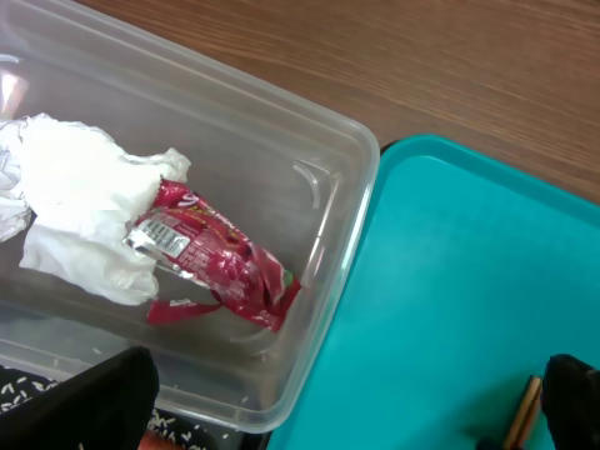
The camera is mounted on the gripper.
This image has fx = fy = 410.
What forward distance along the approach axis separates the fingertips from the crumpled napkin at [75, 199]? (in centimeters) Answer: Still 17.0 centimeters.
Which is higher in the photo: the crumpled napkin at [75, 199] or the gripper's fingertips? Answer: The crumpled napkin at [75, 199] is higher in the photo.
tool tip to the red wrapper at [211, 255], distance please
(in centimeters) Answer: The gap is 18.4 centimeters.
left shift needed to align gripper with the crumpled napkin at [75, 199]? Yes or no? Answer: yes
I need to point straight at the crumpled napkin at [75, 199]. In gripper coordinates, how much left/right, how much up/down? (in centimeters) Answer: You'd move 17.8 centimeters left and 2.7 centimeters down.
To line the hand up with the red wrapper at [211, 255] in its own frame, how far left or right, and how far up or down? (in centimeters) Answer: Move 8.8 centimeters left and 5.8 centimeters down.
